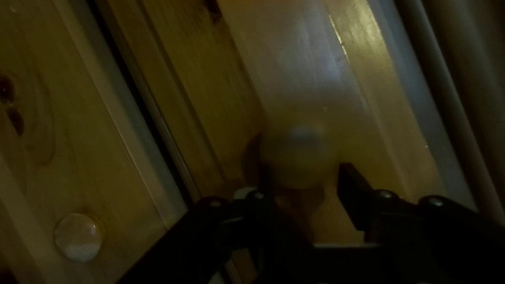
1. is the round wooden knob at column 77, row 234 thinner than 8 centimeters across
yep
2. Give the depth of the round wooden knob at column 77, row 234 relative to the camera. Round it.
Roughly 25 centimeters from the viewpoint.
